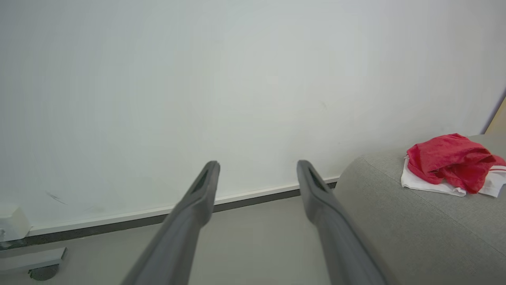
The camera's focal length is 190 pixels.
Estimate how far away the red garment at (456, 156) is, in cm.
41.6
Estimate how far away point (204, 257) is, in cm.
61.2
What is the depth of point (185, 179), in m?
0.68
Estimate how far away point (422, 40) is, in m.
0.73
